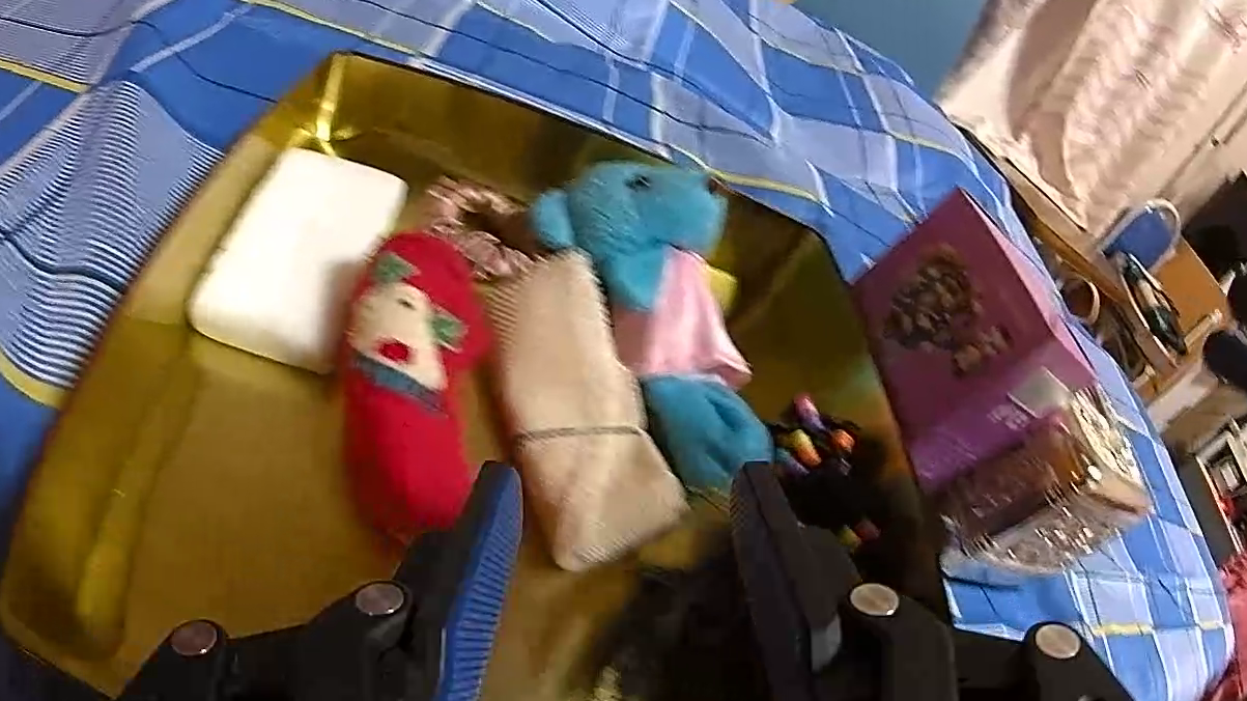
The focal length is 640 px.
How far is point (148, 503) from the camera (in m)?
0.143
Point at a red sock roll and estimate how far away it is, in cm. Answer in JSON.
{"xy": [406, 383], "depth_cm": 17.4}
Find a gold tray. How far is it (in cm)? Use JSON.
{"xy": [121, 414], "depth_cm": 13.7}
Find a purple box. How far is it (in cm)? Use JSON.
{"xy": [971, 352], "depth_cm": 23.4}
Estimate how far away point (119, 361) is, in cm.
13.2
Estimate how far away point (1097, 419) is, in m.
0.254
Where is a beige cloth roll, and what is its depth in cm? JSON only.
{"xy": [588, 403], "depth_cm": 21.2}
